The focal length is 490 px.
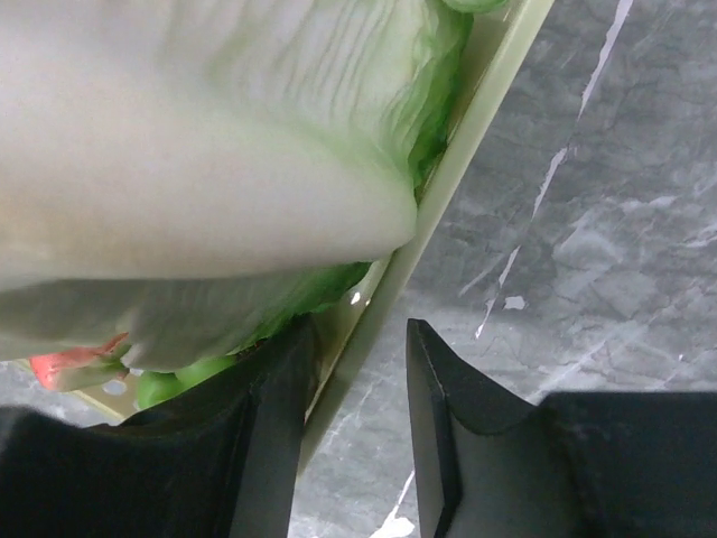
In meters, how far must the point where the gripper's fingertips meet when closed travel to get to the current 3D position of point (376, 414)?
0.087

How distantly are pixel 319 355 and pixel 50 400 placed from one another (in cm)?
19.5

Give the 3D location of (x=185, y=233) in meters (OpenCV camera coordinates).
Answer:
(-0.028, -0.006, 0.081)

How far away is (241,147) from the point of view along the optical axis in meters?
0.082

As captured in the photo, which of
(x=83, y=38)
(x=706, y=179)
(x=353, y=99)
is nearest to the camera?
(x=83, y=38)

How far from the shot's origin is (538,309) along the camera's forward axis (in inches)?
7.64

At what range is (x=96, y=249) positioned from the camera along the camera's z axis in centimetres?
7.7

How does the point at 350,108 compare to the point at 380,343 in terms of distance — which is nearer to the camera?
the point at 350,108

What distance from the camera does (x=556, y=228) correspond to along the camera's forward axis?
185 mm

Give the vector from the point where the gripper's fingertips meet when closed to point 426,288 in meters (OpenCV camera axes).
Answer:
(0.028, -0.010, 0.053)

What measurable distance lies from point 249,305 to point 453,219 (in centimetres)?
10.7

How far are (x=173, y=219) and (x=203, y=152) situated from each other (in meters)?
0.012

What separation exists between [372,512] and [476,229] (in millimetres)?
147

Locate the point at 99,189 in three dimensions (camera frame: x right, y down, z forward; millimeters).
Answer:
(-39, -12, 74)

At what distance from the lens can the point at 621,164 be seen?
0.175 m

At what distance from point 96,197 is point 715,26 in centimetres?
19.5

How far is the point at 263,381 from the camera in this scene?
93 mm

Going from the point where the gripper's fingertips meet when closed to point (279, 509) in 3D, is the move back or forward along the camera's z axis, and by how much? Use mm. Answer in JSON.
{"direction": "back", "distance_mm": 45}

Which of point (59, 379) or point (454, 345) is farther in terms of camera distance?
point (454, 345)

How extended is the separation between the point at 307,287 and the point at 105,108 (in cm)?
5.8

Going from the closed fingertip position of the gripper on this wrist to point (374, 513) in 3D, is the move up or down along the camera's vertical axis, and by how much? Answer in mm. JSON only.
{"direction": "down", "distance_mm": 101}

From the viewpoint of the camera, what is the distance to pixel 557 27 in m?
0.169

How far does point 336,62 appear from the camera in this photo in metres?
0.093

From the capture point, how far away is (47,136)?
0.071m

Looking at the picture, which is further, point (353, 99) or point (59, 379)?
point (59, 379)

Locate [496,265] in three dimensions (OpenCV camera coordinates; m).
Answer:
(0.056, -0.002, 0.194)

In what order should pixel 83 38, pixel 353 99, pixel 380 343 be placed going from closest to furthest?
pixel 83 38, pixel 353 99, pixel 380 343
